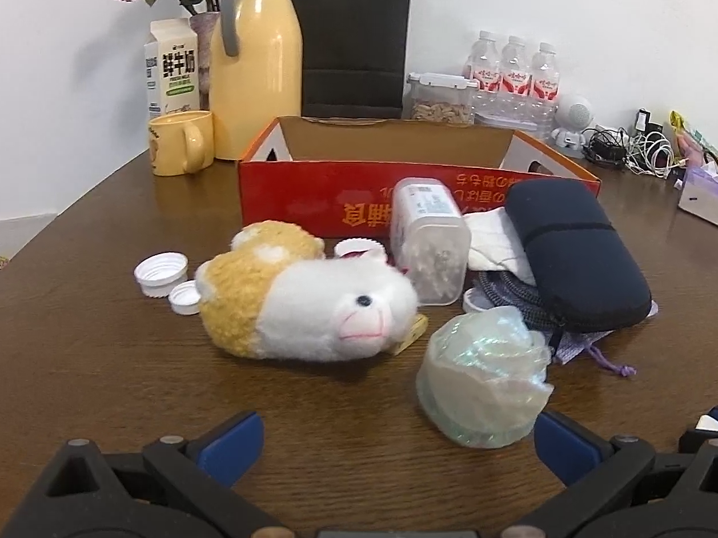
When the plush hamster is pulled away from the yellow mug, which side of the plush hamster goes last, right or left?
1: left
2: right

1

Were the yellow mug exchanged with an item placed at the very middle of the picture, in which direction, right or left, would the item be carried?
1: left
2: right

1

If air were blown at the tissue box at (x=708, y=195) from the outside inward toward the photo's middle, which way would the tissue box at (x=708, y=195) be pushed, right or left?
1: left
2: right

1

